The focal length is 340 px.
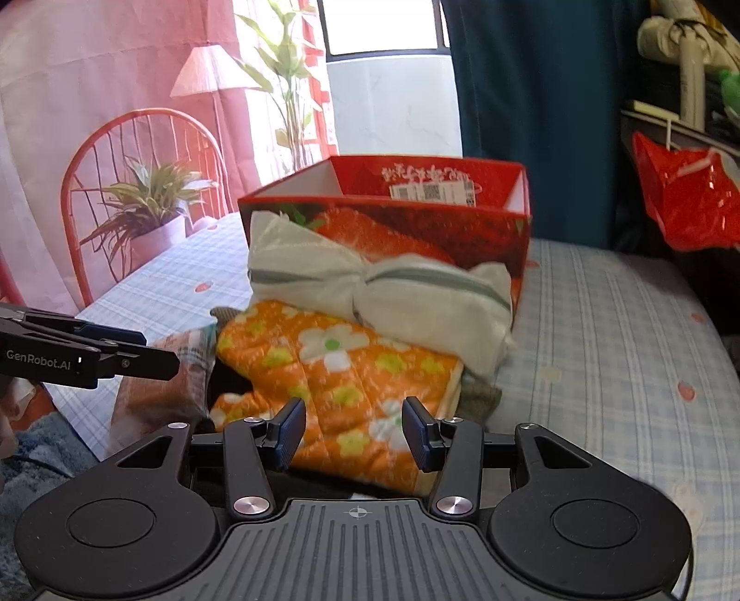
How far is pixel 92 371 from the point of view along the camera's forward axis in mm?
127

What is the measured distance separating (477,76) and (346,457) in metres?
0.554

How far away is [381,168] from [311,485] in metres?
0.447

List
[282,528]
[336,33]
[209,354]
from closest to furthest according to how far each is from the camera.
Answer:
1. [282,528]
2. [209,354]
3. [336,33]

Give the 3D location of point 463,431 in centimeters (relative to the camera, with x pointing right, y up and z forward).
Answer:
(3.0, -2.9, 8.7)

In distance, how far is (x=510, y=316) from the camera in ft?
0.734

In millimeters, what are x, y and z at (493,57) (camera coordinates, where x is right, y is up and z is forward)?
(217, 412, 383)

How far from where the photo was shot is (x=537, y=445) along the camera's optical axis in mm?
78

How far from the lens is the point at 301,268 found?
30.1 centimetres

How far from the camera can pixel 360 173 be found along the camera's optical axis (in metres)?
0.504

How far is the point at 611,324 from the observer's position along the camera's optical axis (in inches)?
12.12

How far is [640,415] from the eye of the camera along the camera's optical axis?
21.3 centimetres

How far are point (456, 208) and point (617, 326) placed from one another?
0.236 m

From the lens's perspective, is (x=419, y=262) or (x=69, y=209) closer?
(x=419, y=262)

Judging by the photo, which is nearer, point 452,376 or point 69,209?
point 452,376

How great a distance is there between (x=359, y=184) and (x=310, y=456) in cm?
43.7

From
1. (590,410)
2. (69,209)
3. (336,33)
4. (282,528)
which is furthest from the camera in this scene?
(336,33)

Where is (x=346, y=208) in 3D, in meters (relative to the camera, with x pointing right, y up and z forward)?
(-0.006, 0.106, 0.305)

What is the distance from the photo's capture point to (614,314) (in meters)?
0.321

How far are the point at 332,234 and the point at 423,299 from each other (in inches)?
5.15

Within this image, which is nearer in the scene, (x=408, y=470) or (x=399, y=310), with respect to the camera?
(x=408, y=470)

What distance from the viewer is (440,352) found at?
9.83 inches

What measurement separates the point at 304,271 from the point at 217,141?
23.30 inches
